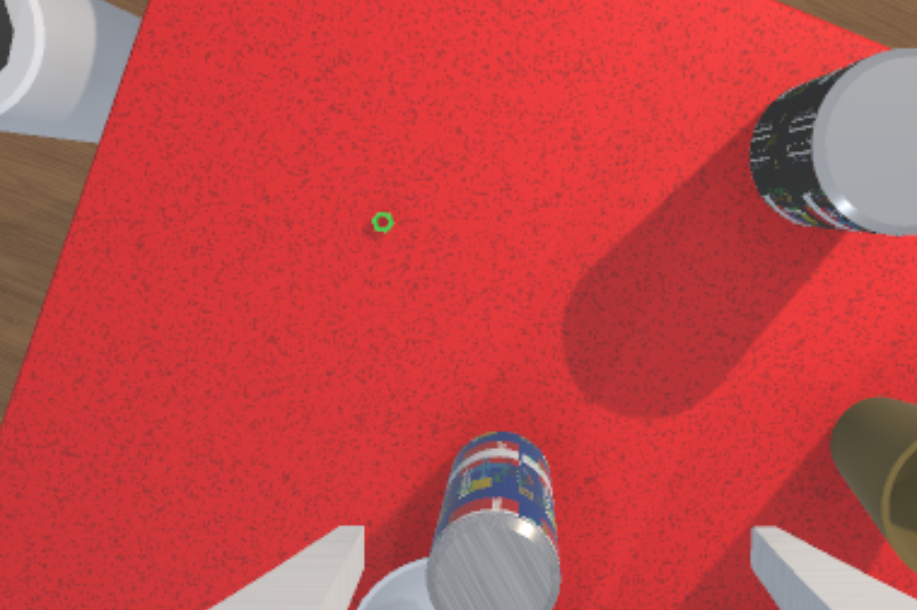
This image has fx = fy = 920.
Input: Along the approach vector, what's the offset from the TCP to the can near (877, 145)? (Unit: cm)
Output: 20 centimeters.
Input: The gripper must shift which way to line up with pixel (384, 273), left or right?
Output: Left.
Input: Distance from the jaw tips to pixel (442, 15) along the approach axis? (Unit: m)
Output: 0.31 meters.
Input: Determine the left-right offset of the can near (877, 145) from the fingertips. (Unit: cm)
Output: 14 centimeters right.
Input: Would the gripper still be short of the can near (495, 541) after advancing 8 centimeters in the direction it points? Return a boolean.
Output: True
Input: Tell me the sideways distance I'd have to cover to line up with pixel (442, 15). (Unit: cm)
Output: 4 centimeters left.
